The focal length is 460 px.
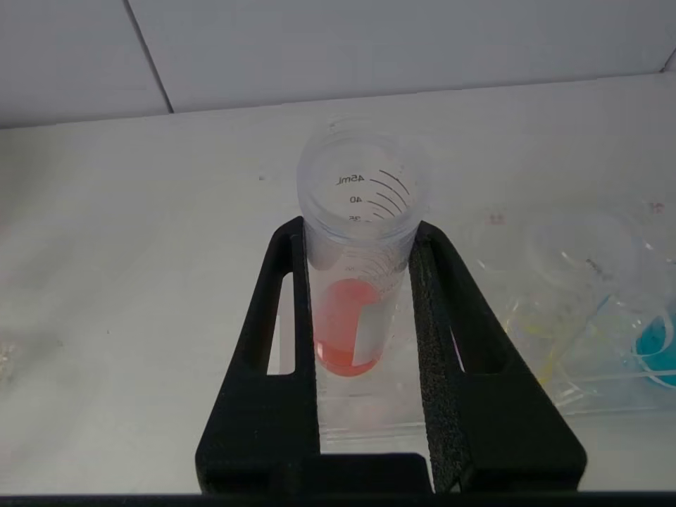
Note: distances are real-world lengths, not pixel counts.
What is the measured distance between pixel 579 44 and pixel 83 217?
39.7cm

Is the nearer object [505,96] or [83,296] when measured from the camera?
[83,296]

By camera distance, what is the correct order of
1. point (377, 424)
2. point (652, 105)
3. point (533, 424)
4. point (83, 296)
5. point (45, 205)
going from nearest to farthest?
point (533, 424) → point (377, 424) → point (83, 296) → point (45, 205) → point (652, 105)

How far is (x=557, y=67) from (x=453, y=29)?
10.0cm

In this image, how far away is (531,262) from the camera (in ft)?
0.95

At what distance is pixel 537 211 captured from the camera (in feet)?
1.02

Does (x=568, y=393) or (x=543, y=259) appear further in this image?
(x=543, y=259)

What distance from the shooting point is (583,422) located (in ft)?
0.79

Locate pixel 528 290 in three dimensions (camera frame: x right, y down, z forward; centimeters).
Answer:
(11.4, 2.2, 27.7)

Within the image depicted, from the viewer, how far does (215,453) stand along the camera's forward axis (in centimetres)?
6.6

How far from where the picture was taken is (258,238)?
30.8cm

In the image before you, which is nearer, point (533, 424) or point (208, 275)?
point (533, 424)

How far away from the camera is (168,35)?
31.8cm

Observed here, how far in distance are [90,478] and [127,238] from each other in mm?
151

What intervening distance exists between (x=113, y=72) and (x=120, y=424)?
255mm

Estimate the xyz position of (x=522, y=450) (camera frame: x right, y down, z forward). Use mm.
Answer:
(26, 28, 66)

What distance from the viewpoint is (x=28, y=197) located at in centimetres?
33.1

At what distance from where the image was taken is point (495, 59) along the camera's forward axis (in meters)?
0.36

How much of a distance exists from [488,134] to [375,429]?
23.6 cm

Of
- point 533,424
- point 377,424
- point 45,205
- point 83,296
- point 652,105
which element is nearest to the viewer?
point 533,424

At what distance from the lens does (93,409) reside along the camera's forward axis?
0.25 metres

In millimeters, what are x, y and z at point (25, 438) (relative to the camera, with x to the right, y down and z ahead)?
(-171, 101, 241)

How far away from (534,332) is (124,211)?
28.3 centimetres
